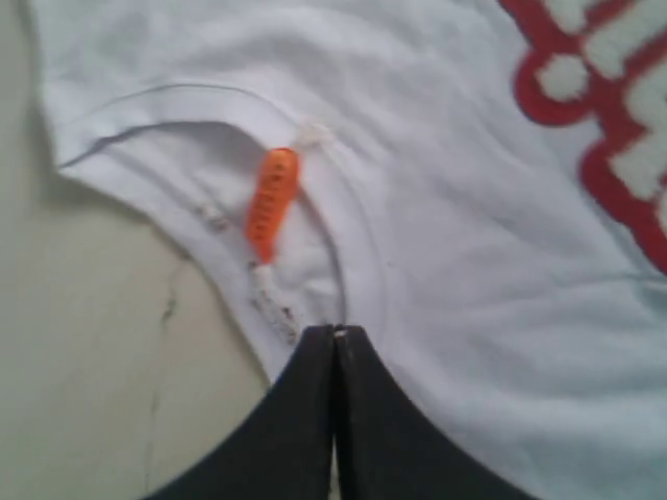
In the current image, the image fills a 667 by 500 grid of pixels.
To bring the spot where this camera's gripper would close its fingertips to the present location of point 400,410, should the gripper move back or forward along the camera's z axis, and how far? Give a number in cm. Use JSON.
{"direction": "back", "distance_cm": 3.9}

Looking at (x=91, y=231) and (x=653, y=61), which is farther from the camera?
(x=91, y=231)

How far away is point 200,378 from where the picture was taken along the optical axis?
24.4 centimetres

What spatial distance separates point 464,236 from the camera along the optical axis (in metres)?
0.226

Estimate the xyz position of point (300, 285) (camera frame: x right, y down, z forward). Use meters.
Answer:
(-0.014, 0.027, 0.234)

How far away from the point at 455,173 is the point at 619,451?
13.4 centimetres

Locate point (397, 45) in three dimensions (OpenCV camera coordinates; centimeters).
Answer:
(3.0, -8.1, 23.1)

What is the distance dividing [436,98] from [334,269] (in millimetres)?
89

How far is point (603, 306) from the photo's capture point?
0.714 ft

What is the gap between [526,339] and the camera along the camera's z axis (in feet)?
0.730

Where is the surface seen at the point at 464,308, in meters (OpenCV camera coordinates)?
(0.058, 0.036, 0.226)

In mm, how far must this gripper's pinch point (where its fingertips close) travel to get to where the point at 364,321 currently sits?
112

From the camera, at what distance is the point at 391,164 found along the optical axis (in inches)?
9.07

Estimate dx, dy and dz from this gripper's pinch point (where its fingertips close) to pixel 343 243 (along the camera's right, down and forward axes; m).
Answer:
(0.004, -0.024, 0.113)

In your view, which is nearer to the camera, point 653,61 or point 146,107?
point 653,61

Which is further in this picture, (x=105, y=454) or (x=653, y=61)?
(x=105, y=454)

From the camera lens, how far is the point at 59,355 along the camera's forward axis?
25.6cm

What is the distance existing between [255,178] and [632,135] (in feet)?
0.532

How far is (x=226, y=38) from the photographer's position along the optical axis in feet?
0.798

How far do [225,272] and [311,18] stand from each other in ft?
0.407

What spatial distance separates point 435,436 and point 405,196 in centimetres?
16.3

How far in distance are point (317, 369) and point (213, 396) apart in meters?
0.168

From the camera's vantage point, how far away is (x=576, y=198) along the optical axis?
219 mm

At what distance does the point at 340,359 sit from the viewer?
0.321ft

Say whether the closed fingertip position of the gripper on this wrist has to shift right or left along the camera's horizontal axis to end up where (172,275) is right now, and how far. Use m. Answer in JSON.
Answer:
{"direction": "left", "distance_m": 0.078}
